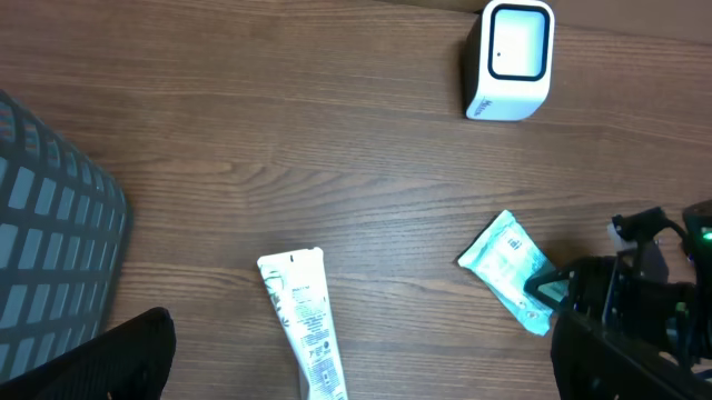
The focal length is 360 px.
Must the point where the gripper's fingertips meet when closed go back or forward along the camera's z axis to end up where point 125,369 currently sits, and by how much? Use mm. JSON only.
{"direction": "back", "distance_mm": 19}

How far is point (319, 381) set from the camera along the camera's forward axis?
0.348 m

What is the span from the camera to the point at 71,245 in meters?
0.279

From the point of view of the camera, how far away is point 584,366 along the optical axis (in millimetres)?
77

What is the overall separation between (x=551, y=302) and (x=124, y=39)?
599 mm

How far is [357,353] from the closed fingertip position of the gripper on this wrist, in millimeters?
333

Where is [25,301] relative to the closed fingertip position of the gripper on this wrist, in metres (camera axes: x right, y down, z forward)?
(-0.219, 0.033, 0.141)

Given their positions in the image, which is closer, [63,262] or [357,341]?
[63,262]

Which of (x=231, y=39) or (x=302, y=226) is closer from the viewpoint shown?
(x=302, y=226)

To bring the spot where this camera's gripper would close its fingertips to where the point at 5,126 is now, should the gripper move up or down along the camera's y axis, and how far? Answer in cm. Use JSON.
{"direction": "up", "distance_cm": 7.7}

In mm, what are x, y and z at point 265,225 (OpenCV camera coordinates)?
(-108, 28, 422)

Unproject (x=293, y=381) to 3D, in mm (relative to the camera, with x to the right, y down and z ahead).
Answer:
(-70, 195, 387)

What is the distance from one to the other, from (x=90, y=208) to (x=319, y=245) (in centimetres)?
22.2

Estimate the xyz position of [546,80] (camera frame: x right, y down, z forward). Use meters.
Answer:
(0.225, -0.144, 0.428)

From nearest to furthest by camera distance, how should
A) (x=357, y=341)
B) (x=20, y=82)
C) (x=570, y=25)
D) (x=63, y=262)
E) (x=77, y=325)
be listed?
(x=63, y=262) → (x=77, y=325) → (x=357, y=341) → (x=20, y=82) → (x=570, y=25)

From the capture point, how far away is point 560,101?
498 mm

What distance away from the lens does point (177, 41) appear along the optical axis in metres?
0.463

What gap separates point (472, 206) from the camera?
1.481 feet

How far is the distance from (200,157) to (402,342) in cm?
32.0

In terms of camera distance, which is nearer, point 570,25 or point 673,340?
point 673,340

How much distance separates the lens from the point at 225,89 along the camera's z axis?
0.454 m

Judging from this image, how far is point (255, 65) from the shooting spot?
0.466 metres

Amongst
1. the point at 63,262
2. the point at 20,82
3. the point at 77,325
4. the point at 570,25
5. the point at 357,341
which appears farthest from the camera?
the point at 570,25

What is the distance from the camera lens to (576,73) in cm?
51.1

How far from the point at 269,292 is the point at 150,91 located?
0.294 m

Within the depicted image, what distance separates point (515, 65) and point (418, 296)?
11.58 inches

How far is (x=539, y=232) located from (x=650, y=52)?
1.125 feet
